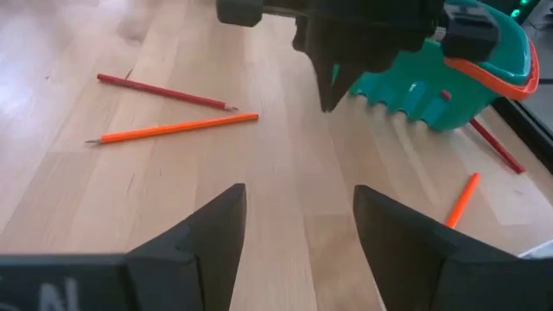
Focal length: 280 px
The red pencil at (495,144), left of the hand or right of it?

right

The red pencil at (495,144): still ahead of the fingertips after they advance 0.32 meters in the direction they face?

No.

